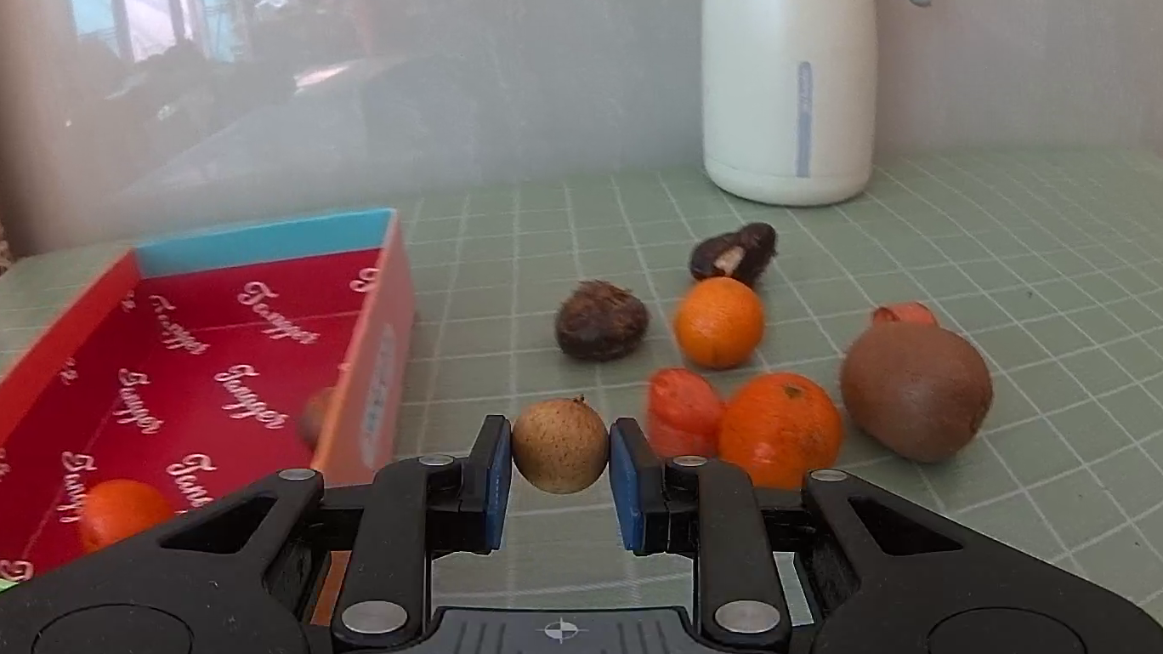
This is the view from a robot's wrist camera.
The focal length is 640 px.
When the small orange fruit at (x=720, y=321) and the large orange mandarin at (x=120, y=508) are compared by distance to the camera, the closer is the large orange mandarin.
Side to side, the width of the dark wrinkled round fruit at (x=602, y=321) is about thirty-seven millimetres.
